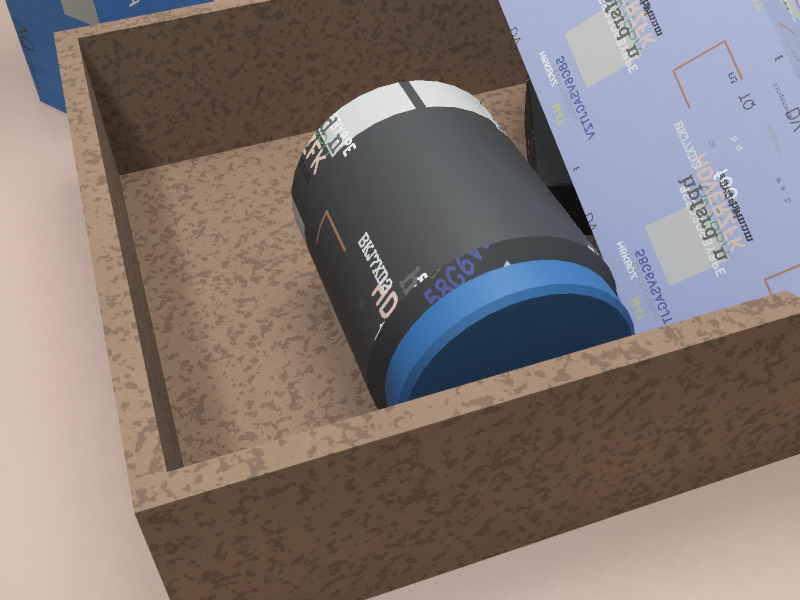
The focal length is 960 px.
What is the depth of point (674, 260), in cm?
29.9
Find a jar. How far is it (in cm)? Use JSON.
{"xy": [444, 245], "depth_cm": 28.3}
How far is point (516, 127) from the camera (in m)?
0.47
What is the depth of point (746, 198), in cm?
28.5
